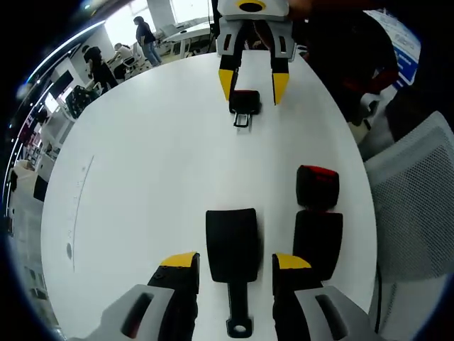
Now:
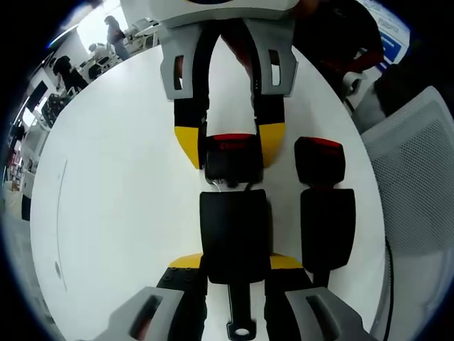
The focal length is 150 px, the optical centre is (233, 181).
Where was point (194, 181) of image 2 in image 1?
[209, 195]
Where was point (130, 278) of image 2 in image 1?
[143, 268]
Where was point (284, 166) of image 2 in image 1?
[286, 189]
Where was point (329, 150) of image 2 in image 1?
[325, 178]
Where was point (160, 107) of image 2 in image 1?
[185, 125]
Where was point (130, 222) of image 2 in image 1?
[151, 222]
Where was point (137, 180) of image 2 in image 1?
[161, 187]
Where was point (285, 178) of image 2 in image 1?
[286, 200]
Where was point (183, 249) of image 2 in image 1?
[194, 249]
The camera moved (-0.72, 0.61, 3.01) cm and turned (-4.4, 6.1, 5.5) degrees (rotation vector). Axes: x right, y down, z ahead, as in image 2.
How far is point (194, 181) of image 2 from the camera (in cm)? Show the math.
In image 1: (209, 195)
Lens distortion: small
With the camera's turn undone = (209, 195) rotated by (4.4, -6.1, -5.5) degrees = (193, 187)
Disparity in y = 187 - 181 = 6 px, too small to triangulate
Depth by eye ≈ 14.3 cm
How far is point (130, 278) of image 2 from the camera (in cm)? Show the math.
In image 1: (143, 268)
Lens distortion: too large to triangulate
Depth by eye ≈ 11.0 cm
